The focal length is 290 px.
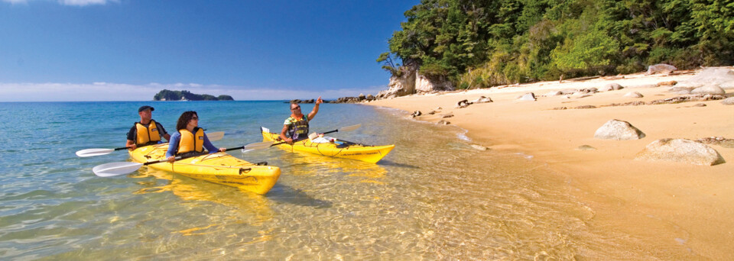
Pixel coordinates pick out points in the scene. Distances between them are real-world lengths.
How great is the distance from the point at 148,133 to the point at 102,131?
13.2 meters

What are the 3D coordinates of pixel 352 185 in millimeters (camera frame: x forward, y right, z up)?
(5773, -278, -1089)

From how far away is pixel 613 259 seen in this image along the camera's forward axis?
2902 millimetres

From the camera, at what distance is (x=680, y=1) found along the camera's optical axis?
26156 mm

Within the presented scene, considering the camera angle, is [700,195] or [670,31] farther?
[670,31]

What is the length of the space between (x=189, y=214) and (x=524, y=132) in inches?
393

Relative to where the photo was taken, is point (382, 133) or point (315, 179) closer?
point (315, 179)

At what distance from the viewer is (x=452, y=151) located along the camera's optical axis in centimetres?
843

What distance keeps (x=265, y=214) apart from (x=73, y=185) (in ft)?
15.3

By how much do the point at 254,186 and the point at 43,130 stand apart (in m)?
20.2

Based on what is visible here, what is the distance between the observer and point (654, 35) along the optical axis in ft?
89.6

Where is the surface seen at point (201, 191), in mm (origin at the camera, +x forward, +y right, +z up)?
(5617, -3165, -1162)

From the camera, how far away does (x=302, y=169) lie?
7312 mm

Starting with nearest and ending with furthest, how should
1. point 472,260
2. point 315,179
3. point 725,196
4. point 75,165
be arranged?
point 472,260 < point 725,196 < point 315,179 < point 75,165

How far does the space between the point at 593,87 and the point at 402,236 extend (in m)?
22.3

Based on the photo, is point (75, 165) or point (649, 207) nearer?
point (649, 207)

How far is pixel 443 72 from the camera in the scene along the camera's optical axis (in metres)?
47.0

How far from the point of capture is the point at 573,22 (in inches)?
1265

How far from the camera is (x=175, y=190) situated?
18.6 feet

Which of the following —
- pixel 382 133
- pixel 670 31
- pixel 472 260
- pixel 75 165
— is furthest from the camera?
pixel 670 31

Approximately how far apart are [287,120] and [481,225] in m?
6.62

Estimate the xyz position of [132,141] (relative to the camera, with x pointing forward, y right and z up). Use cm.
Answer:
(793, -633, -30)

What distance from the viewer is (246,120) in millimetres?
25297
